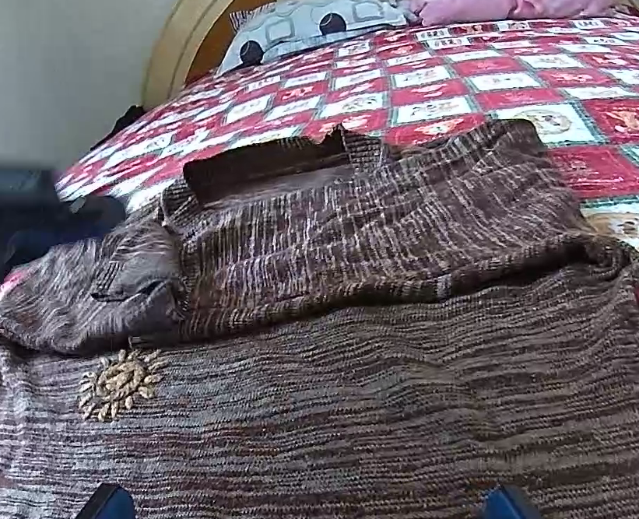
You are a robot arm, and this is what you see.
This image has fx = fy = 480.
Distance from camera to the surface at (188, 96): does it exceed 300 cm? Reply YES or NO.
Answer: NO.
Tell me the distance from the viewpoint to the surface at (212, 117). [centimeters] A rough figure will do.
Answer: About 82 cm.
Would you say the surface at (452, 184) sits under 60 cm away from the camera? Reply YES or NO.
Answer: YES.
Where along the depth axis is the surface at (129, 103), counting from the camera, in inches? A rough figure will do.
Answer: About 74 in.
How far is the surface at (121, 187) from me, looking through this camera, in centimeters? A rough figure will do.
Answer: About 57 cm.
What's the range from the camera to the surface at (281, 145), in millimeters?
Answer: About 396 mm.
